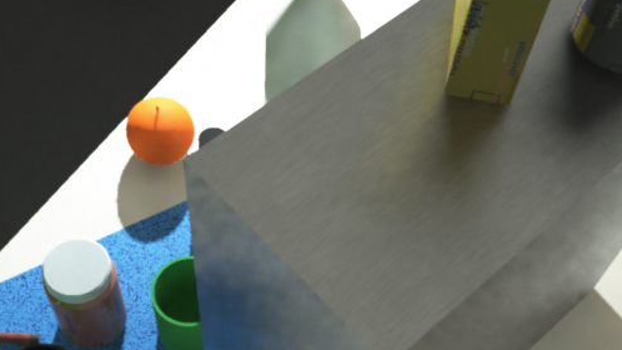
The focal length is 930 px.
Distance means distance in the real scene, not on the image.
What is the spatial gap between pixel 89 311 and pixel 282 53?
11.52 inches

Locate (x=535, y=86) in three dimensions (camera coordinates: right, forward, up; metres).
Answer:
(0.140, 0.584, 0.055)

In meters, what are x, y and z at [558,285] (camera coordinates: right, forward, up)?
(0.202, 0.751, -0.090)

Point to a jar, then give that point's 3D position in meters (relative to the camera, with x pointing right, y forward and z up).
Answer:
(84,293), at (-0.202, 0.821, -0.105)

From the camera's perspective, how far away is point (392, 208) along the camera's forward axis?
529 millimetres

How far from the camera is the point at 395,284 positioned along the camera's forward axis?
1.646 ft

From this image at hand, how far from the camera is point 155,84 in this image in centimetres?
229.4

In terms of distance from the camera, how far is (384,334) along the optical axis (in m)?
0.485

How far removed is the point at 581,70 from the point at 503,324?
0.645 feet

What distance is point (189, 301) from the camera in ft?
3.095

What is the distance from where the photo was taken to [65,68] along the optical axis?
2.305 metres

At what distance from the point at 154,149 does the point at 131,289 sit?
151mm

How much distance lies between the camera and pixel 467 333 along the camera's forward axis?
0.585 meters

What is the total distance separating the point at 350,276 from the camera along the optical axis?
0.503 metres

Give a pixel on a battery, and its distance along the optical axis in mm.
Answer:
(16, 338), 905 mm
